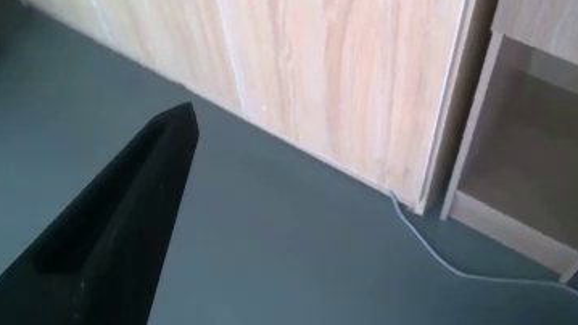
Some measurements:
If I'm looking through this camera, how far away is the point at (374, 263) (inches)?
The camera depth at the point at (374, 263) is 43.6 inches.
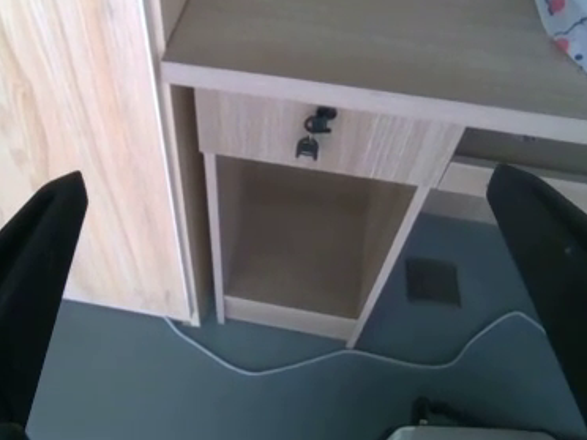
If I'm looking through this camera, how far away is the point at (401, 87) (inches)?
The camera depth at the point at (401, 87) is 21.0 inches.
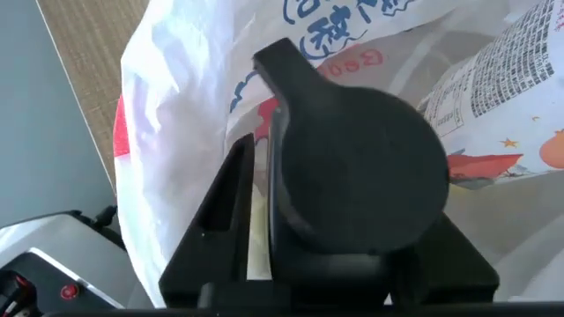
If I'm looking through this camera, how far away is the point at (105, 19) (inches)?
The camera depth at the point at (105, 19) is 8.4 inches.
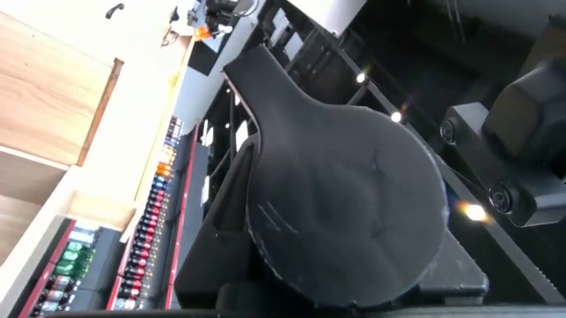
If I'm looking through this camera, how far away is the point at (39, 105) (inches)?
The camera depth at the point at (39, 105) is 24.7 inches.
